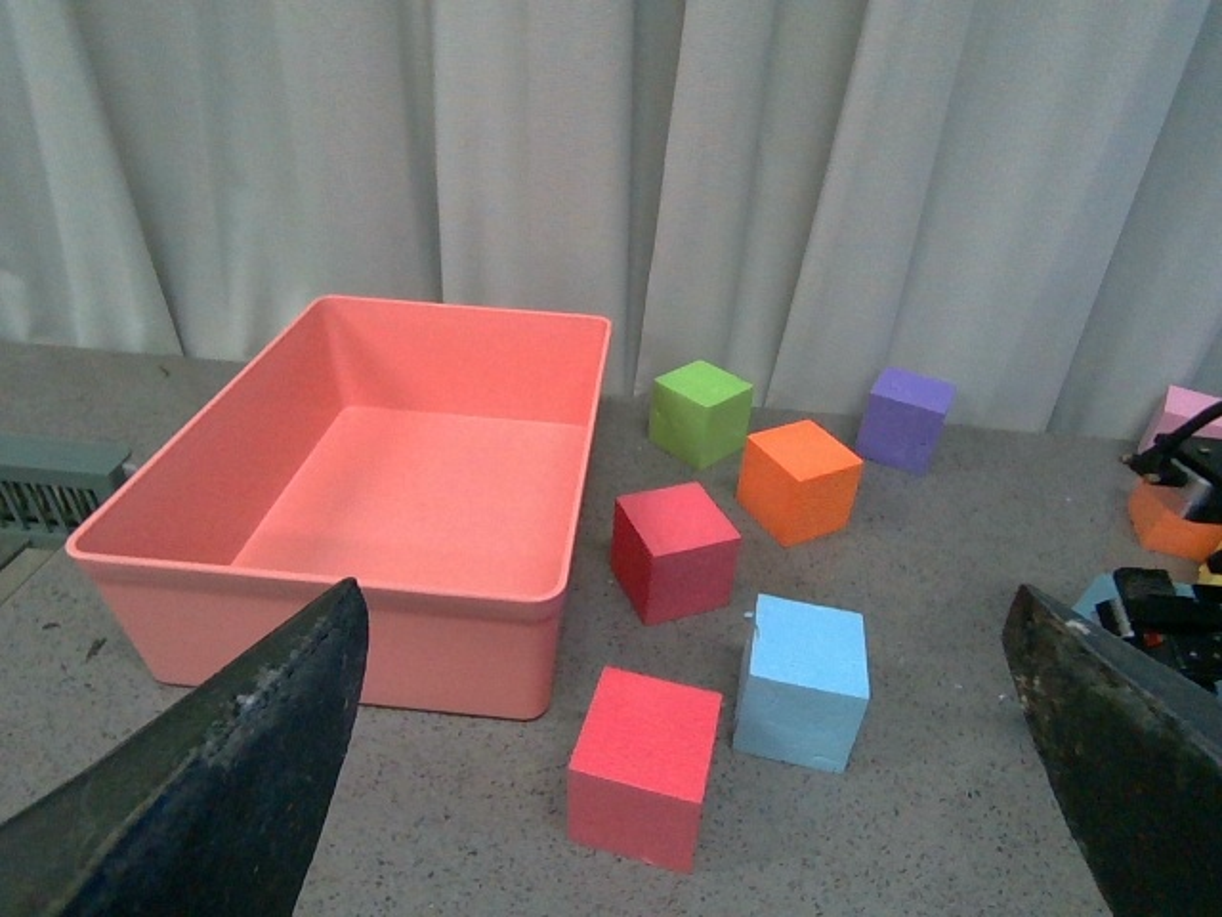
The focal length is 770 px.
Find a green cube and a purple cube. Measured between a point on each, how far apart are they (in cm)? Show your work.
Green cube: pixel (701, 402), depth: about 61.6 cm
Purple cube: pixel (905, 411), depth: about 63.1 cm
Difference in the image plane: about 17.2 cm
Depth difference = 63.1 - 61.6 = 1.5 cm
Straight-line distance = sqrt(difference in the image plane^2 + depth difference^2) = sqrt(17.2^2 + 1.5^2) = 17.3 cm
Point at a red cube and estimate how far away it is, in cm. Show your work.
Pixel: (676, 543)
Edge pixels: (662, 489), (689, 614)
Size in pixels = sqrt((689 - 662)^2 + (614 - 489)^2) = 128 px
Physical size: about 8.2 cm
Distance = focal length * physical size / size in pixels = 770 * 8.2 / 128 = 49.3 cm
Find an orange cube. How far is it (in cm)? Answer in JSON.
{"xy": [799, 476], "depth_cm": 52.9}
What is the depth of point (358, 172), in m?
0.649
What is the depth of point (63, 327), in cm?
78.0
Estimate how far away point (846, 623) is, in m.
0.408
